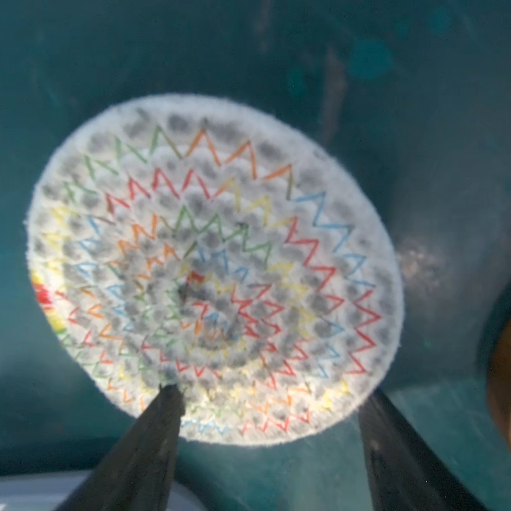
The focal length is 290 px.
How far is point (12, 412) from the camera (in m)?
0.125
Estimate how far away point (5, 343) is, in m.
0.107
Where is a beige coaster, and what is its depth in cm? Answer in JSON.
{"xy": [214, 265], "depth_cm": 7.5}
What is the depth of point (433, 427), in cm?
9.7
